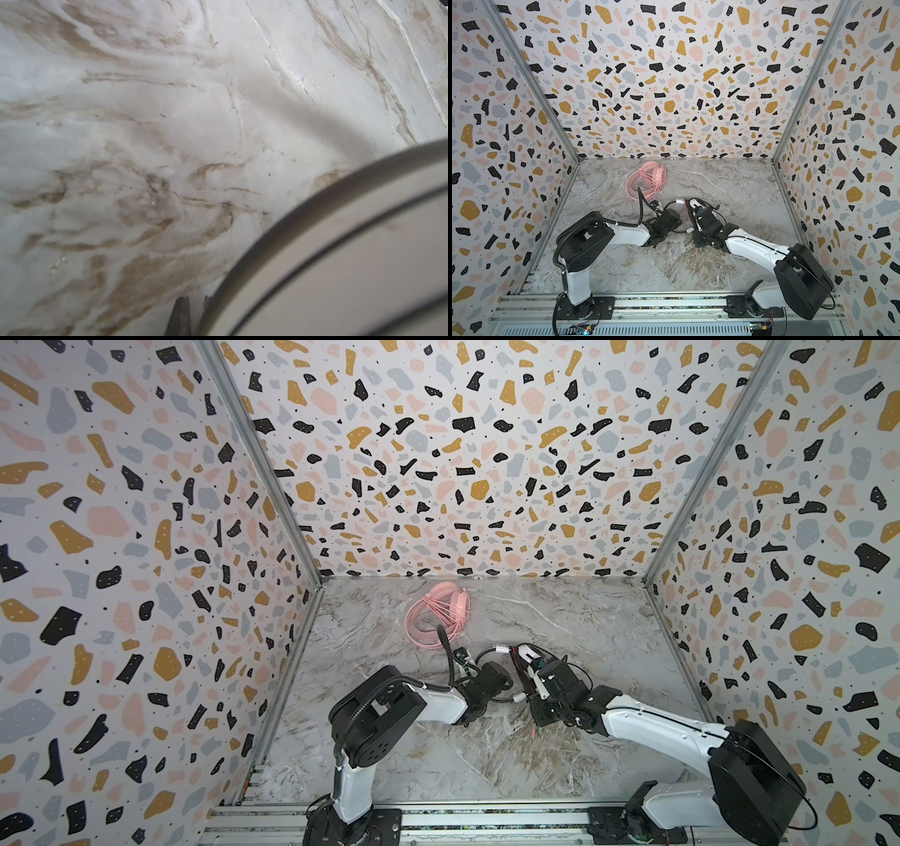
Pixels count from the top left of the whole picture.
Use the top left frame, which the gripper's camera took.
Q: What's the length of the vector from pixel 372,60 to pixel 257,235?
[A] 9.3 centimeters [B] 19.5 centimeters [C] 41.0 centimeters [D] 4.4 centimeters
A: [B]
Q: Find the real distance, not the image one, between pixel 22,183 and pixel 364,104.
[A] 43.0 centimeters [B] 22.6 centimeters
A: [B]
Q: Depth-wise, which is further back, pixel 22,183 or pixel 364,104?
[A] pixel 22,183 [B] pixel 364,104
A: [B]
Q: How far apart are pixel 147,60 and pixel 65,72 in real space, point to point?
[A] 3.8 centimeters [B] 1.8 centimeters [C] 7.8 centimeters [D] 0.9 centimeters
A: [A]
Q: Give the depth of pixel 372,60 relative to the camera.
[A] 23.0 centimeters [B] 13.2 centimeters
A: [A]
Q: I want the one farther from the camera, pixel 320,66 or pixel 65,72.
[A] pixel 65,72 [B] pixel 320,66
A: [B]
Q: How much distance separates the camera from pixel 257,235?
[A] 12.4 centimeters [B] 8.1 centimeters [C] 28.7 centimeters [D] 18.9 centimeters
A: [A]
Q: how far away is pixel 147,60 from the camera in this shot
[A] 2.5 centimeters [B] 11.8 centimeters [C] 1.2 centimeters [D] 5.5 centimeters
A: [B]
